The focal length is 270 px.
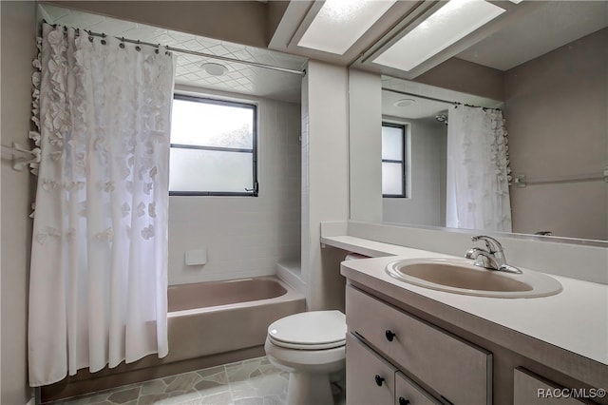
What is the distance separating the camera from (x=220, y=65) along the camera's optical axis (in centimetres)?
205

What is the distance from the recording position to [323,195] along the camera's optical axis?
2.00 m

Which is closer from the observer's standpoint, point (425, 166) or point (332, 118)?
point (425, 166)

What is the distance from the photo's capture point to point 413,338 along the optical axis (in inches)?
28.3

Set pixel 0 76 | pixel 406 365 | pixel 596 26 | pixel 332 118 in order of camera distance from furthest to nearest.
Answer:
pixel 332 118, pixel 0 76, pixel 596 26, pixel 406 365

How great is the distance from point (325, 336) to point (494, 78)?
58.2 inches

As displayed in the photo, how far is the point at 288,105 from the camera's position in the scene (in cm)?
278

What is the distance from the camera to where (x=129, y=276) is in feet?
5.19

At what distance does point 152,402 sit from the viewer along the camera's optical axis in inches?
58.9

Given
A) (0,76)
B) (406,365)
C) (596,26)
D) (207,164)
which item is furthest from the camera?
(207,164)

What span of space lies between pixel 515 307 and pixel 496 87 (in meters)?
1.10

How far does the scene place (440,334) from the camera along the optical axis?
0.65 m

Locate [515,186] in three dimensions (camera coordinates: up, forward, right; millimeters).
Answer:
(69, 1165, 924)

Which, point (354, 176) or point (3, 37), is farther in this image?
point (354, 176)

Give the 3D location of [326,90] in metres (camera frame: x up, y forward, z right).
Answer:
(0.85, 2.02, 0.17)

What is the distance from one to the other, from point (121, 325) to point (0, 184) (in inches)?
36.7

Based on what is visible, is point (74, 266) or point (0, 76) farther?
point (74, 266)

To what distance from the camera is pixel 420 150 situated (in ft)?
5.75

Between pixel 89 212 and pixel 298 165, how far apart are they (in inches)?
71.5

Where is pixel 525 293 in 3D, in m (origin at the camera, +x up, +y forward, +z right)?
(-0.23, 0.68, 0.57)

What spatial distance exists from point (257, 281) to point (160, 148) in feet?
4.87

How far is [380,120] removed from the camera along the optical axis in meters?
1.93

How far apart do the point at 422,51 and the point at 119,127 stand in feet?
6.23
